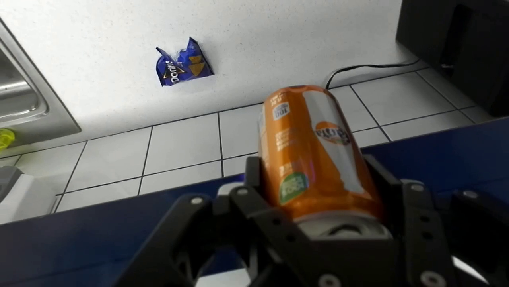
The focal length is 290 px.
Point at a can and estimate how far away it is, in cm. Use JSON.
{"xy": [319, 184], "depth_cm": 12.3}
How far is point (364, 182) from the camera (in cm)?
12.8
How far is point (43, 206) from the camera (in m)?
0.666
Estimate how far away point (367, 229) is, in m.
0.115
